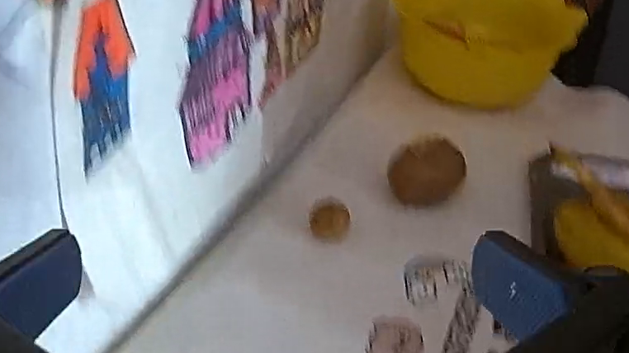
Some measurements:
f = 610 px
If the robot shifts sideways to the camera's right, does it go toward or away from the grey tray located at column 548, row 184? Answer: toward
From this camera angle, which side of the smaller brown fruit located at column 329, row 219 should you search to find the brown kiwi-like fruit located at column 425, row 170: left or right? Answer: right
Suppose a pointer is wrongly resting on the smaller brown fruit located at column 329, row 219 instead of the brown kiwi-like fruit located at column 425, row 170. To fix it, should it slide right or left in the picture? Answer: right
